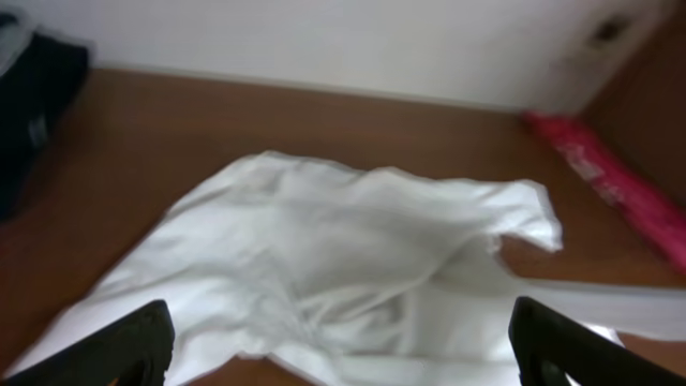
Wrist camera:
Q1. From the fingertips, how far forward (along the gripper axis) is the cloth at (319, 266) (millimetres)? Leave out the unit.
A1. 224

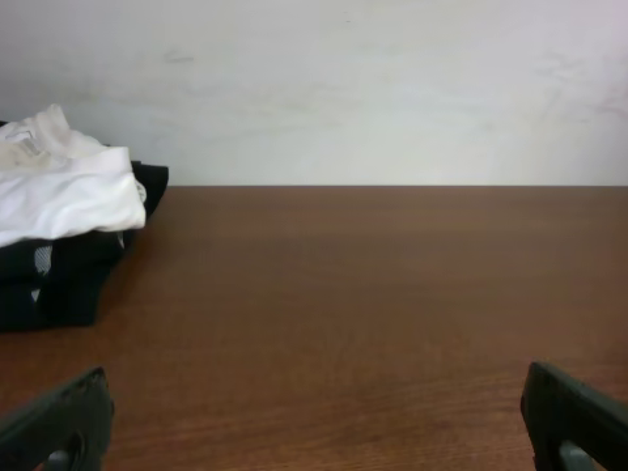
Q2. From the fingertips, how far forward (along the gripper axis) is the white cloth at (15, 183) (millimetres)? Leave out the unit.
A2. 274

